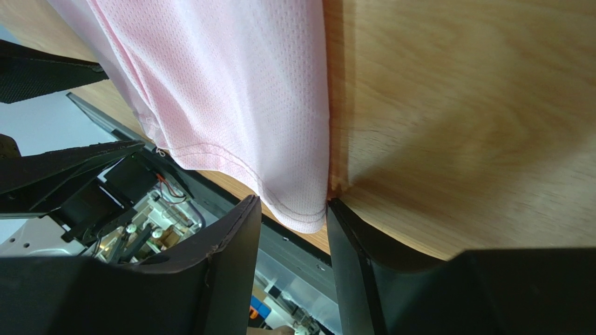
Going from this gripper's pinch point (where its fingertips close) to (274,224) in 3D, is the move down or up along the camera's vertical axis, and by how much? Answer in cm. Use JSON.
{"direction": "down", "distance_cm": 3.8}

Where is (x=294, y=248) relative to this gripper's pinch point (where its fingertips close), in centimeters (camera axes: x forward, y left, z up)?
(14.2, -0.1, -6.2)

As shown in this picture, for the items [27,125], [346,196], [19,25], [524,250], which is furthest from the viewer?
[27,125]

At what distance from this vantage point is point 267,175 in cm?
14.4

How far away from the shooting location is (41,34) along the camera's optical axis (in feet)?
1.065

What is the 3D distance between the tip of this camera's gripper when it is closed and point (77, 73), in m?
0.190

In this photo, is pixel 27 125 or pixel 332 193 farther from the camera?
pixel 27 125

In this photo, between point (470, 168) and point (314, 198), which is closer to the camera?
point (470, 168)

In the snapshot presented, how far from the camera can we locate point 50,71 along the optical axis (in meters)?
0.202

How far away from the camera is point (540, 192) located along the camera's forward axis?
0.070 metres

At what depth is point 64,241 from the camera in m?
0.382

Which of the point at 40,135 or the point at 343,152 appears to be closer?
the point at 343,152

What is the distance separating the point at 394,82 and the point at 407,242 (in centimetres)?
8.4

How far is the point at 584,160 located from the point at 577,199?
1.2cm

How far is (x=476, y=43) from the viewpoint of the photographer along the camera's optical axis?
0.182ft

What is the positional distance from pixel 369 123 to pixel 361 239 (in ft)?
0.115

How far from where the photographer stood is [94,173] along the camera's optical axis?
0.729 ft

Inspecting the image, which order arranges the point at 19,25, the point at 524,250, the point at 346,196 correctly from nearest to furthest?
1. the point at 524,250
2. the point at 346,196
3. the point at 19,25

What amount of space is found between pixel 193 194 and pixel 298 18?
16.03 inches

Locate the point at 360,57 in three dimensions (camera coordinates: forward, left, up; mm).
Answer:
(75, -17, 27)

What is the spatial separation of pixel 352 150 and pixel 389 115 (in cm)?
2.6

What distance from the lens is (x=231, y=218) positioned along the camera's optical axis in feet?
0.362

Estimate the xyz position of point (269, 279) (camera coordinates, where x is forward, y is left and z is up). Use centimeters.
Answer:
(76.9, 6.4, -29.1)

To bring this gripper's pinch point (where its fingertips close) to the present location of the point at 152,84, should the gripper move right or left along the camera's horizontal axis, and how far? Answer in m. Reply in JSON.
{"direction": "left", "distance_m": 0.074}

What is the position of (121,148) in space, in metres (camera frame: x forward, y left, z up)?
(0.214, 0.124, 0.013)

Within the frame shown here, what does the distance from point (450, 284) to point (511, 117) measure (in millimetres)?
43

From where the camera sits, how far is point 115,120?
1.539 ft
